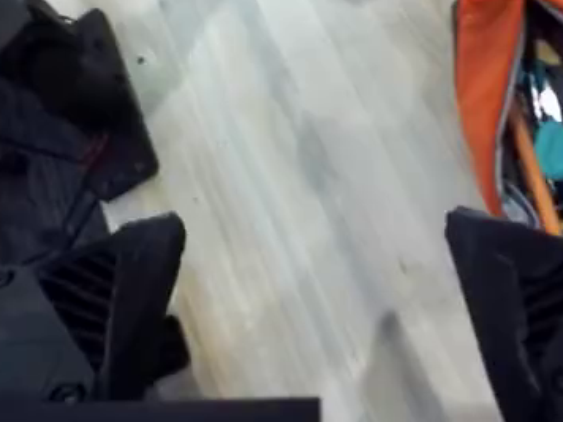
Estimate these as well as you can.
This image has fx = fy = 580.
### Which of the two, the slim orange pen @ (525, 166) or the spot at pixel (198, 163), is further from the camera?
The spot at pixel (198, 163) is the more distant one.

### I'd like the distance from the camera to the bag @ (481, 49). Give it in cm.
I'd say 38.0 centimeters.

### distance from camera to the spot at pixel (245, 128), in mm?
Somewhere near 521 millimeters.

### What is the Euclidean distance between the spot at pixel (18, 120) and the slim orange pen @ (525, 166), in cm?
Roughly 184.6 centimeters in a straight line.

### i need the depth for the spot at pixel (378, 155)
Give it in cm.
46.7 centimeters or so.

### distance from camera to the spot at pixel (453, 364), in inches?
I'd estimate 16.5 inches.

